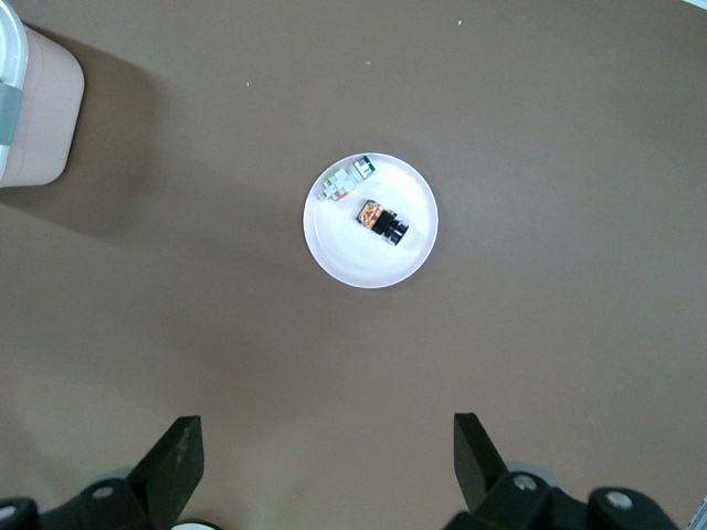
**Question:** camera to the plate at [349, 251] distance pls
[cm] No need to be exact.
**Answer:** 61 cm

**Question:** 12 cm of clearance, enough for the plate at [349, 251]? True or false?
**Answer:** false

